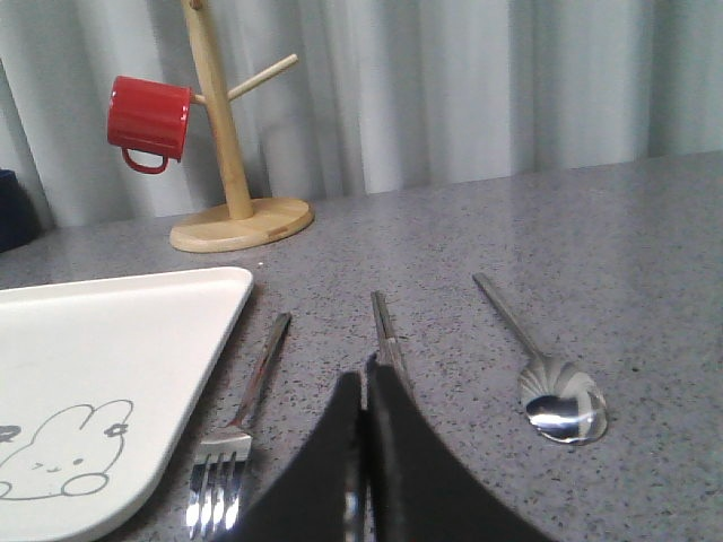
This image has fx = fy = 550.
<question>how far away is the fork at column 236, row 442 from the camera in this shot
Reply in plain English.</question>
<answer>Along the camera's viewing axis, the fork at column 236, row 442 is 0.247 m out.</answer>
<question>Depth of the surface at column 444, row 101 from the viewer? Reply in plain English.</question>
<answer>In this image, the depth of the surface at column 444, row 101 is roughly 0.636 m.</answer>
<question>Need depth of the surface at column 686, row 120 from the camera. Reply in plain English.</question>
<answer>The depth of the surface at column 686, row 120 is 0.640 m.</answer>
